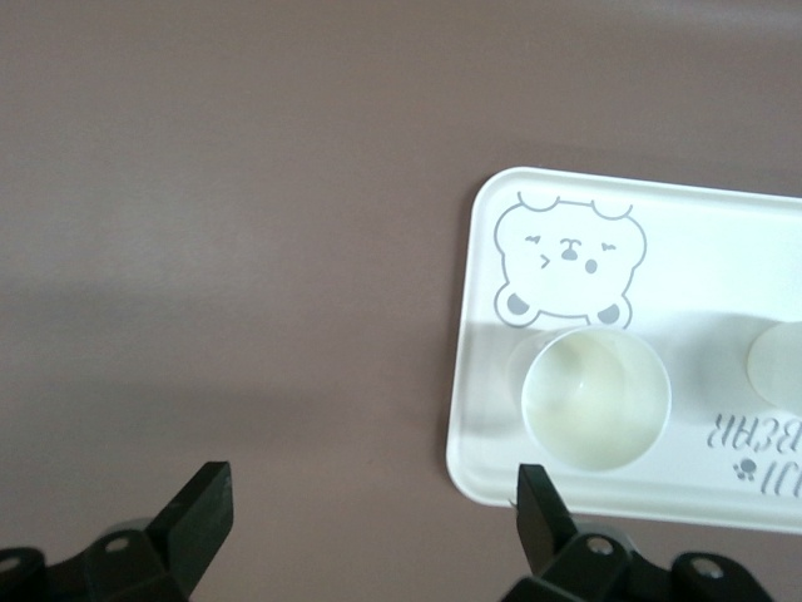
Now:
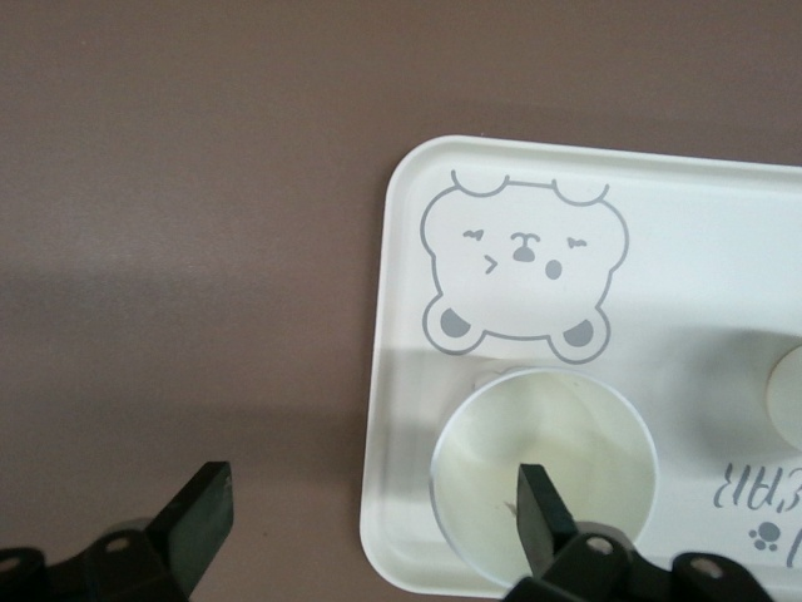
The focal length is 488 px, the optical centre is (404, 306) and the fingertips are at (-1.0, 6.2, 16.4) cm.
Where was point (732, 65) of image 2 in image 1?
[725, 119]
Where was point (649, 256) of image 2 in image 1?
[662, 258]
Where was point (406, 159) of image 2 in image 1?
[487, 184]
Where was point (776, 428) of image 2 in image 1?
[754, 387]
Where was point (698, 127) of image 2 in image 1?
[699, 164]
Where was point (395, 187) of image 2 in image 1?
[478, 204]
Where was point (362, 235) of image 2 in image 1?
[450, 238]
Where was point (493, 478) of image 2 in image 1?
[544, 419]
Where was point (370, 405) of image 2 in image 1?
[456, 364]
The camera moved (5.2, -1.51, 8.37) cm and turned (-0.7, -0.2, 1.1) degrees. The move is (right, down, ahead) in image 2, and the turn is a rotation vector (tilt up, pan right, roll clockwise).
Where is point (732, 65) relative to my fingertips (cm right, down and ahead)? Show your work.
In image 1: (725, 119)
Lens distortion: small
Corrected for the turn = (725, 119) rotated by (0.7, 0.2, -1.1) degrees = (725, 105)
Parallax in y = 105 − 65 = 40 px
Pixels from centre = 105 − 306 = -201 px
Depth = (focal length × move down − pixels from centre × move ahead) / parallax = (488 × (-1.51) − (-201) × 8.37) / 40 = (-736.88 − (-1682.37)) / 40 = 945.49 / 40 = 23.6 cm
Right of the camera ≈ 16.0 cm
Down from the camera ≈ -11.8 cm
Offset = (right, down, depth) − fingertips = (16.0, -11.8, 23.6) − (-1.0, 6.2, 16.4) = (17.0, -18.0, 7.2) cm
Would the fingertips close on that exact spot? no
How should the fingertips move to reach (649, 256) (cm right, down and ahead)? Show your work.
In image 1: (662, 258)
Lens distortion: small
Corrected for the turn = (662, 258) rotated by (0.7, 0.2, -1.1) degrees = (664, 247)
Parallax in x = 664 − 649 = 15 px
Pixels from centre = 664 − 404 = 260 px
Depth = (focal length × move right − pixels from centre × move ahead) / parallax = (488 × 5.2 − 260 × 8.37) / 15 = (2537.6 − 2176.2) / 15 = 361.4 / 15 = 24.1 cm
Right of the camera ≈ 12.3 cm
Down from the camera ≈ -2.5 cm
Offset = (right, down, depth) − fingertips = (12.3, -2.5, 24.1) − (-1.0, 6.2, 16.4) = (13.3, -8.7, 7.7) cm
Would the fingertips close on that exact spot? no
